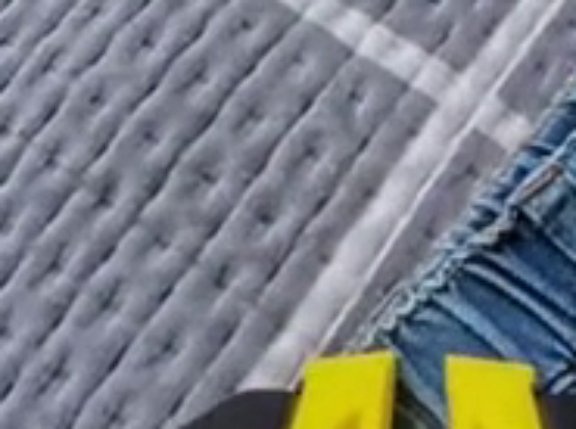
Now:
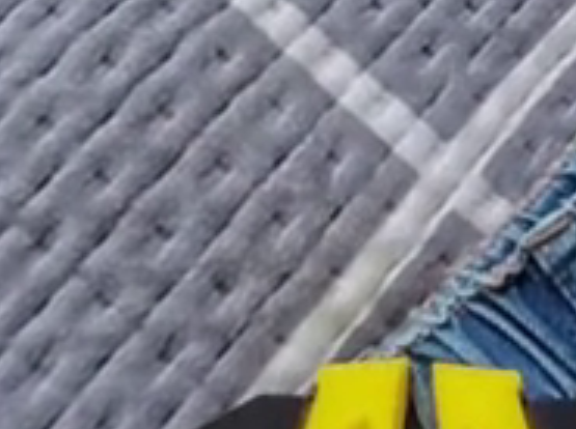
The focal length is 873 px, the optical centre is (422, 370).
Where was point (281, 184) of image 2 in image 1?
[310, 125]
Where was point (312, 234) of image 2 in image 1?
[343, 164]
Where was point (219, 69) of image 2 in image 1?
[245, 38]
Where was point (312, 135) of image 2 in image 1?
[335, 81]
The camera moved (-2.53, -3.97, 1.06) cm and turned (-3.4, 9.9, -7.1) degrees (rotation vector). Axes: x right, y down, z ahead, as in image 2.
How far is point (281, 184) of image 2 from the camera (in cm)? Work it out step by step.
Same point in image 1: (310, 125)
Lens distortion: too large to triangulate
Depth ≈ 20.7 cm
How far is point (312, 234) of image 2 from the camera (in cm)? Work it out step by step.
Same point in image 1: (343, 164)
Lens distortion: small
Corrected for the turn = (343, 164) rotated by (3.4, -9.9, 7.1) degrees = (216, 83)
Disparity in y = 83 - 234 = -151 px
Pixels from centre = 83 - 370 = -287 px
Depth = (focal length · move down - pixels from centre · move ahead) / disparity = (873 · (-3.97) - (-287) · 1.06) / (-151) = (-3465.81 - (-304.22)) / (-151) = -3161.59 / (-151) = 20.9 cm
